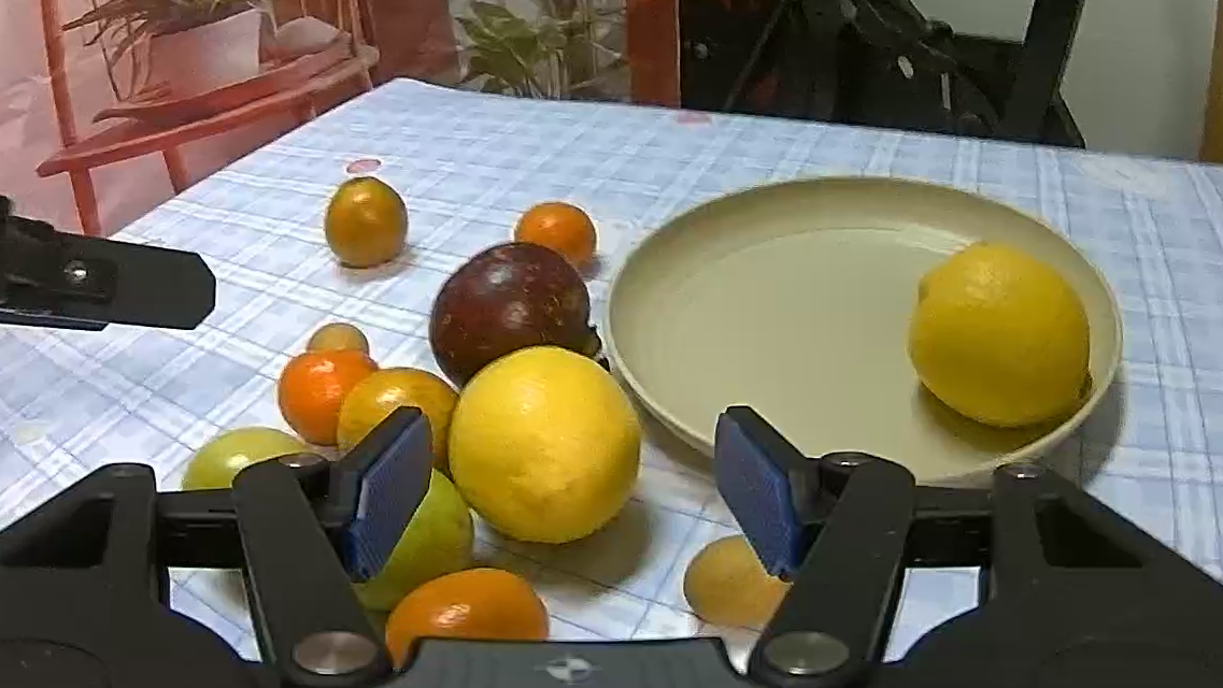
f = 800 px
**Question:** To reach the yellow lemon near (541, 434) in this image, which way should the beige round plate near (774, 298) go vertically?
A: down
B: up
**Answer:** A

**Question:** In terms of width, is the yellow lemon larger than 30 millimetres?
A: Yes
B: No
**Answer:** A

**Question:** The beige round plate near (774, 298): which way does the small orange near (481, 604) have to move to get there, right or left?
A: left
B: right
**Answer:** B

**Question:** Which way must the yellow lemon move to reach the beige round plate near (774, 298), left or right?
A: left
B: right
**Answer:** B

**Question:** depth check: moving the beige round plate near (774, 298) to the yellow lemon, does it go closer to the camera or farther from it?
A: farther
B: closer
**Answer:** B

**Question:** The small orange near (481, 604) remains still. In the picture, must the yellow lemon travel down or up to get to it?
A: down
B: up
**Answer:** A

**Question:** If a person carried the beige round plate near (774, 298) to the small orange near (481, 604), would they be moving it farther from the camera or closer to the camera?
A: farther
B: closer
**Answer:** B

